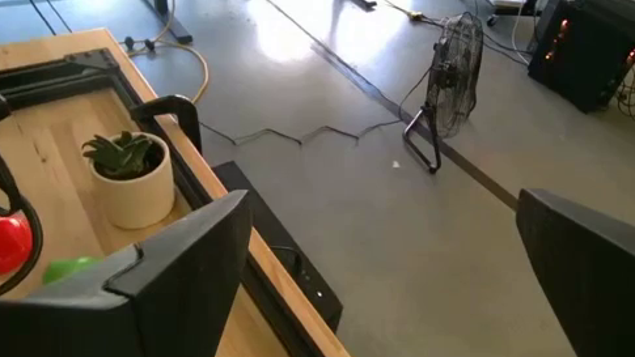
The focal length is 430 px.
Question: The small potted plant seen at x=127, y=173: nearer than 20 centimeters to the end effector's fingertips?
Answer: no

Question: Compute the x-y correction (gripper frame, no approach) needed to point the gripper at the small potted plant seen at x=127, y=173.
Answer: 23.7 centimeters left and 13.3 centimeters down

